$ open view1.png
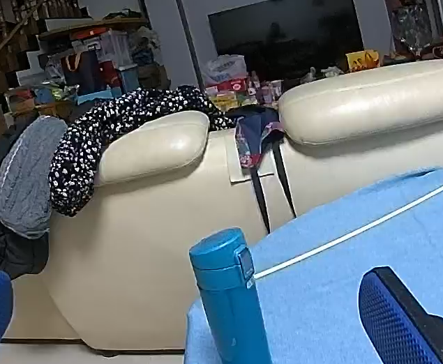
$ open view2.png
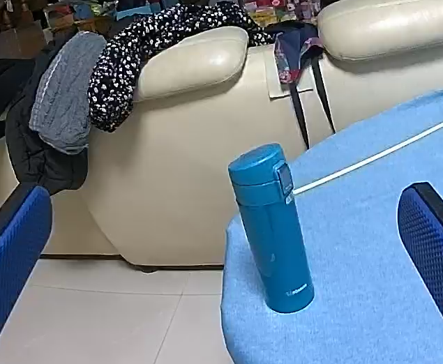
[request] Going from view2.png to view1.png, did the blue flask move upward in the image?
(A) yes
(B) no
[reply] B
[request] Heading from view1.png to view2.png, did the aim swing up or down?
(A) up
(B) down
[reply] B
